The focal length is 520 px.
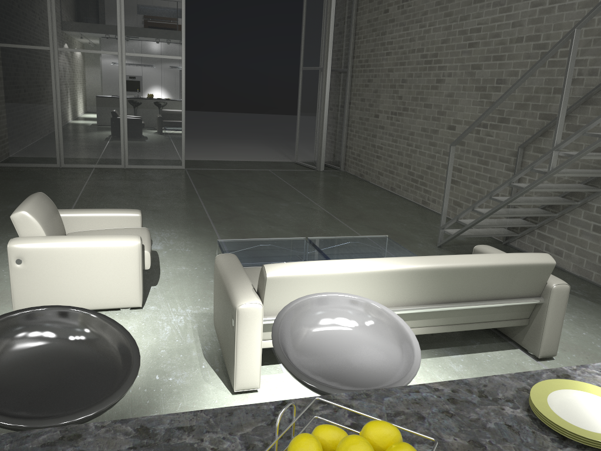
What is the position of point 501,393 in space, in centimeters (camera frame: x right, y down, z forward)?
(44, 37, 113)

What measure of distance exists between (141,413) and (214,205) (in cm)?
469

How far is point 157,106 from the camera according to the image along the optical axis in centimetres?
947

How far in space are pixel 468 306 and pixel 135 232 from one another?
2.57 metres

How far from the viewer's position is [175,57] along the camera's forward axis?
30.6ft

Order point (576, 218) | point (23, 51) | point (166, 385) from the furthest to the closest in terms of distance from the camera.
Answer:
point (23, 51) → point (576, 218) → point (166, 385)

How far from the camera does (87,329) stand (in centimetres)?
156

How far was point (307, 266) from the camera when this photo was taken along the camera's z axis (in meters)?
2.71

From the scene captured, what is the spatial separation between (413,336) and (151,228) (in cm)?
463

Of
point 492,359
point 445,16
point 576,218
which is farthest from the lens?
point 445,16

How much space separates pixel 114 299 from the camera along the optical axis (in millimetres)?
3621

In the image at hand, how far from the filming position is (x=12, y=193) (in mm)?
7076

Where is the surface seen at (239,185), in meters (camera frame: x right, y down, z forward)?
(-1.01, -0.67, 8.61)

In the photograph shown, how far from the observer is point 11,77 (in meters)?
8.70

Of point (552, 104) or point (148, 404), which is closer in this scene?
point (148, 404)

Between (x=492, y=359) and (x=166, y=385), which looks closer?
(x=166, y=385)

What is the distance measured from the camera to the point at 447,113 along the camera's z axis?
23.4ft

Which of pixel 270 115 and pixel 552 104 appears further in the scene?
pixel 270 115

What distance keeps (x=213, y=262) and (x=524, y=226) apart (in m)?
3.21

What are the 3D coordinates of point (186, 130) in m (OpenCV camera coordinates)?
(-3.89, -3.24, 17.81)

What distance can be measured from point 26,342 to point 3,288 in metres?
2.90

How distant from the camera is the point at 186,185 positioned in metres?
8.30

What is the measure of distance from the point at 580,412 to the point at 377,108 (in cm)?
860
